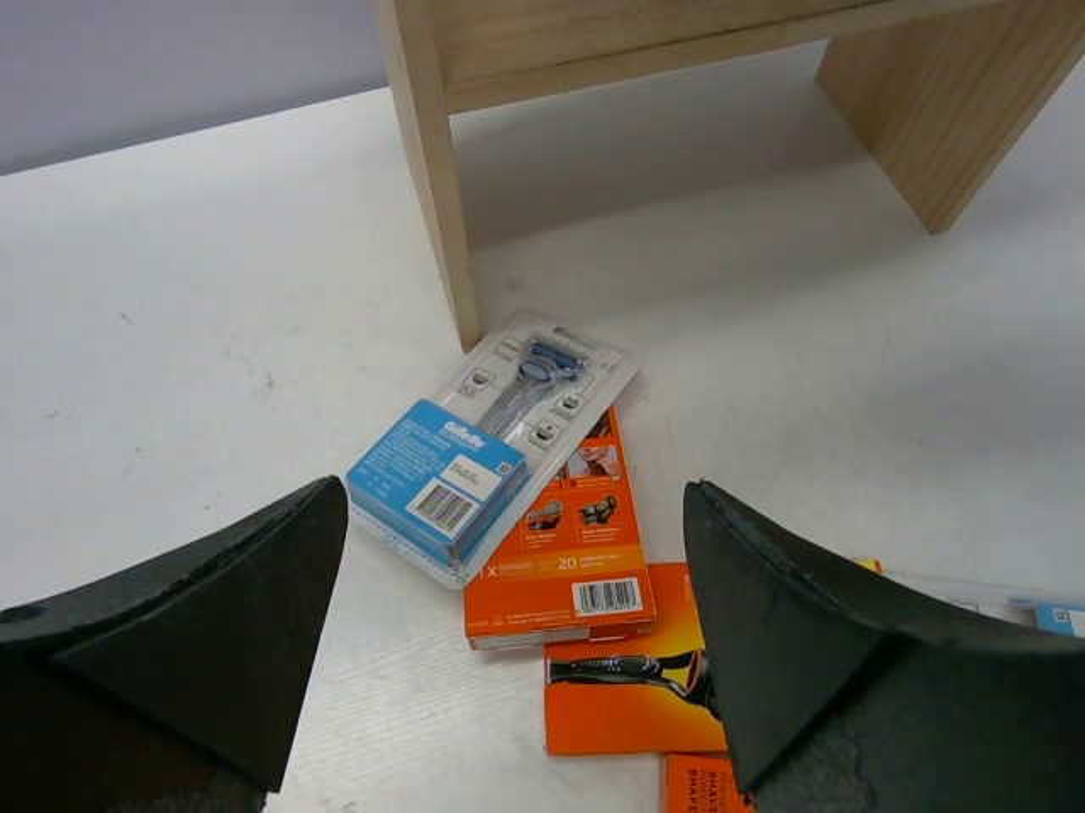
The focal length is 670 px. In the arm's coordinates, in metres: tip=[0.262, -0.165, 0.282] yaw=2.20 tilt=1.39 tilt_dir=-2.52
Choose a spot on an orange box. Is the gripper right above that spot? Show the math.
Orange box: at (567, 576)
Going straight down, the gripper lands at: (532, 667)
Error right in the image ≈ 0.019 m
Error up in the image ≈ 0.039 m
Image right, in the arm's axes = (cos(yaw), sin(yaw)) = (cos(2.20), sin(2.20)) = (-0.589, 0.808)
Image up, in the arm's axes = (-sin(yaw), cos(yaw)) = (-0.808, -0.589)
Move = error right × image right + error up × image up = 0.019 × (-0.589, 0.808) + 0.039 × (-0.808, -0.589) = (-0.043, -0.008) m
Target = tip + move = (0.262, -0.165) + (-0.043, -0.008) = (0.219, -0.173) m
Length of the move = √((-0.043)² + (-0.008)²) = 0.044 m
Lined up (within 0.02 m)? 0.044 ≥ 0.02, so no
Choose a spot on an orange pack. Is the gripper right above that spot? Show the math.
Orange pack: at (699, 783)
Going straight down, the gripper lands at: (532, 667)
Error right in the image ≈ 0.086 m
Error up in the image ≈ -0.059 m
Image right, in the arm's axes = (cos(yaw), sin(yaw)) = (cos(2.20), sin(2.20)) = (-0.589, 0.808)
Image up, in the arm's axes = (-sin(yaw), cos(yaw)) = (-0.808, -0.589)
Move = error right × image right + error up × image up = 0.086 × (-0.589, 0.808) + (-0.059) × (-0.808, -0.589) = (-0.003, 0.104) m
Target = tip + move = (0.262, -0.165) + (-0.003, 0.104) = (0.259, -0.061) m
Length of the move = √((-0.003)² + 0.104²) = 0.104 m
Lined up (within 0.02 m)? 0.104 ≥ 0.02, so no
